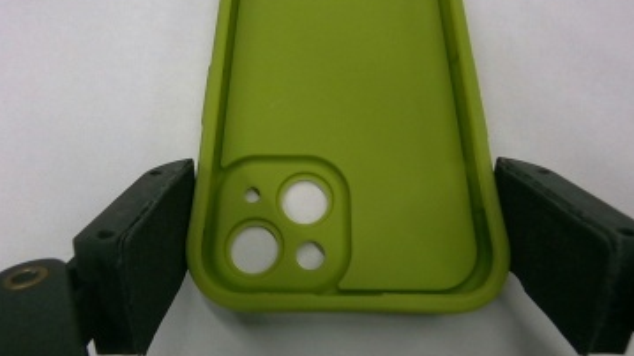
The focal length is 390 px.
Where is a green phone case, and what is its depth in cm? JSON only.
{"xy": [343, 108], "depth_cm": 10.0}
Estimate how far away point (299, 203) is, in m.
0.092
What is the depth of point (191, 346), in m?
0.092
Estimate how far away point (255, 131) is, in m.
0.097
